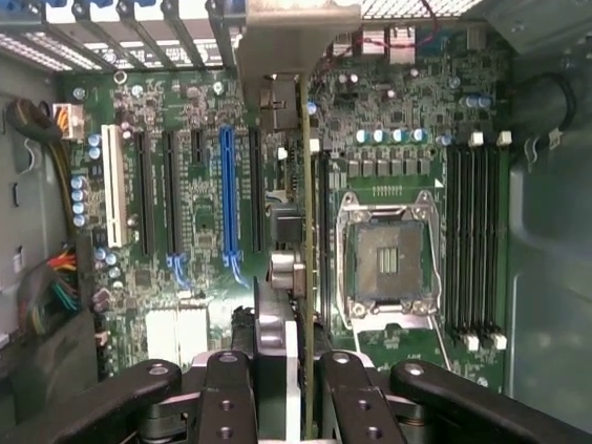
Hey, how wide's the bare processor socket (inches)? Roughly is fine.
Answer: 3 inches
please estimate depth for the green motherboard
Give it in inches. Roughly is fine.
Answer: 12 inches
